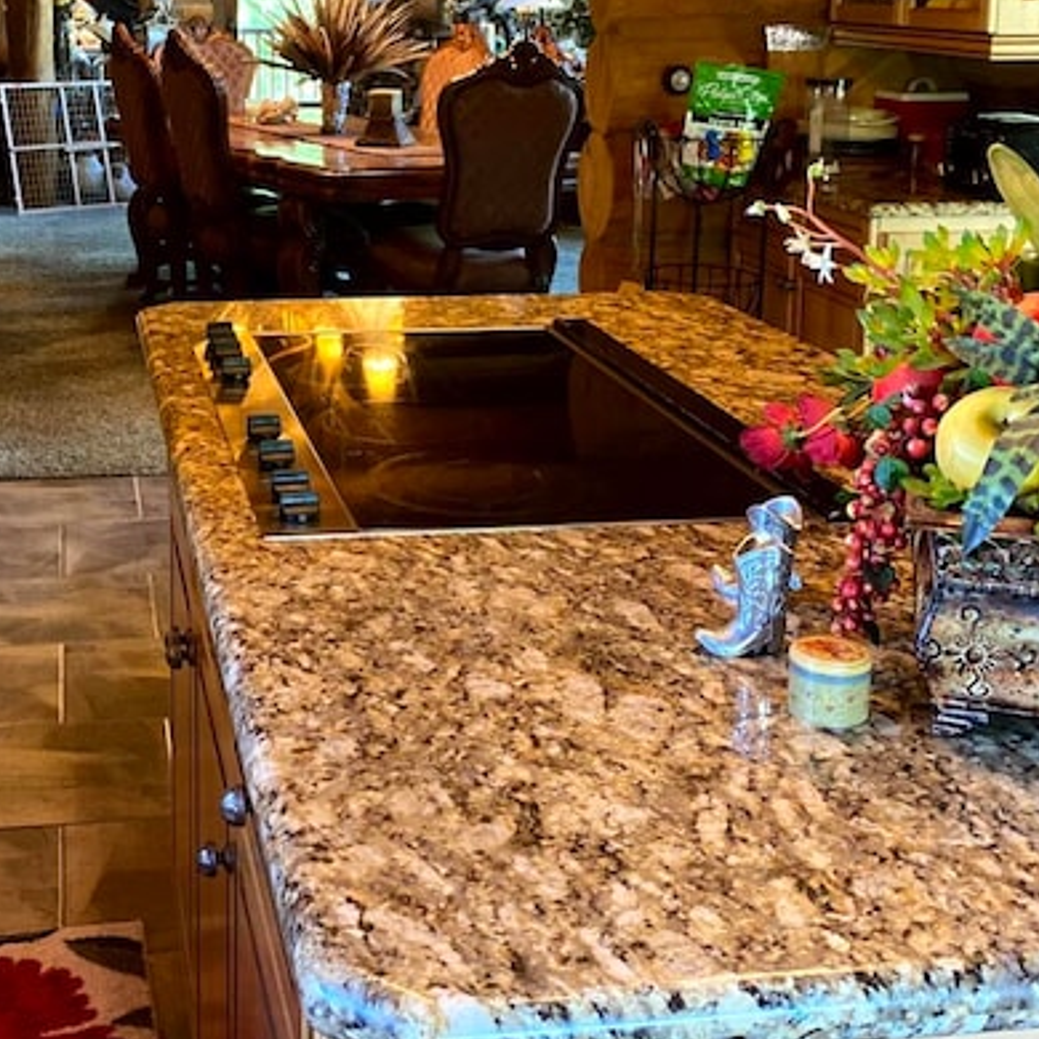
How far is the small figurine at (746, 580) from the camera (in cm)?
136.6
